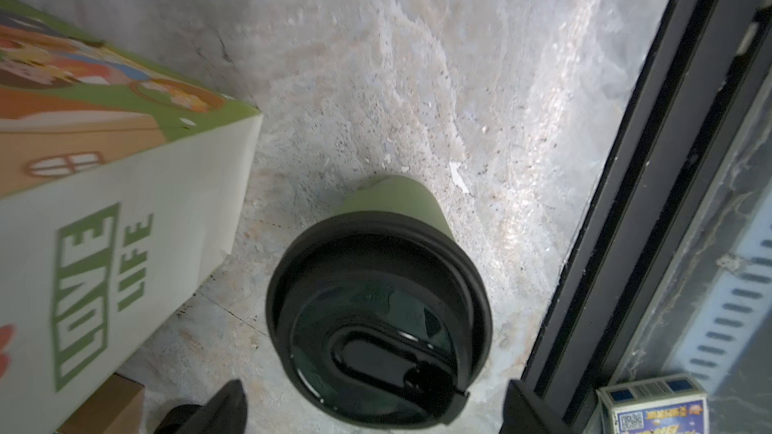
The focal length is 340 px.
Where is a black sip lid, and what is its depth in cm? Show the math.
Location: (378, 328)
Endpoints: (287, 375), (474, 265)
Size in the image = √((474 − 287)² + (375 − 265)²) = 217 px
Actual size ≈ 7.9 cm
Depth = focal length × actual size / size in the image = 340 × 7.9 / 217 = 12.4 cm
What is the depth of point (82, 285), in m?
0.124
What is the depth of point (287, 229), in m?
0.249
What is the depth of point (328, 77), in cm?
21.1
